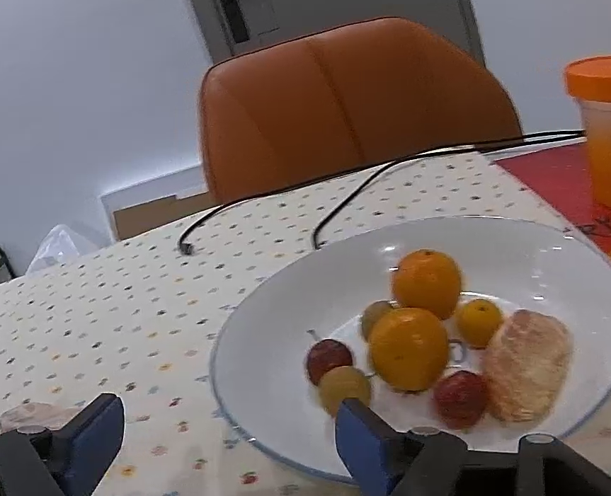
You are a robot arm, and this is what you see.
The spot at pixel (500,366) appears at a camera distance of 218 mm.
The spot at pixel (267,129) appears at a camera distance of 675 mm.
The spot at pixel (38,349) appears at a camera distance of 397 mm.
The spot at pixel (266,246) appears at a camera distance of 462 mm.
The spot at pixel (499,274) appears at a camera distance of 298 mm.
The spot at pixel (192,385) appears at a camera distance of 301 mm.
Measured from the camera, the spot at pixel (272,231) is 492 mm away.
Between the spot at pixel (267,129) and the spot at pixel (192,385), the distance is 442 mm.
